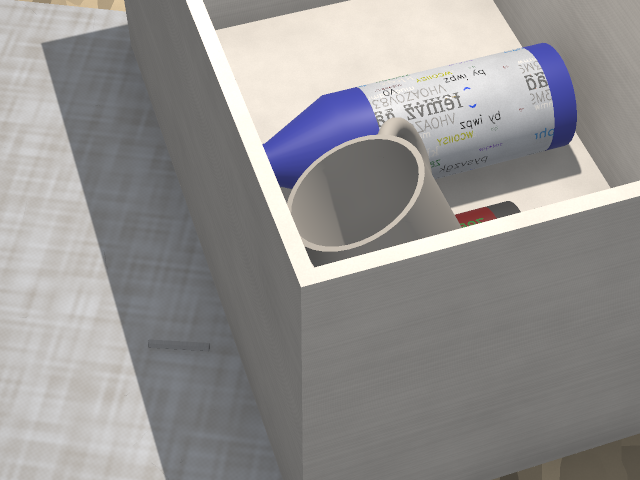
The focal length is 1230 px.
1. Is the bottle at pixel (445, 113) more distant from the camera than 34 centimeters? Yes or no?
Yes
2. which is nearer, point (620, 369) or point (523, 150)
Point (620, 369)
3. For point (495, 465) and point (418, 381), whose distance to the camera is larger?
Point (495, 465)
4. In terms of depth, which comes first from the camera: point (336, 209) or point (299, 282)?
Point (299, 282)
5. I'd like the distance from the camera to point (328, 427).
Roughly 54.2 centimeters
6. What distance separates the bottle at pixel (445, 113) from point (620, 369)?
Roughly 19.9 centimeters
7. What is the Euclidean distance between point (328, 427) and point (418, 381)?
Roughly 4.5 centimeters
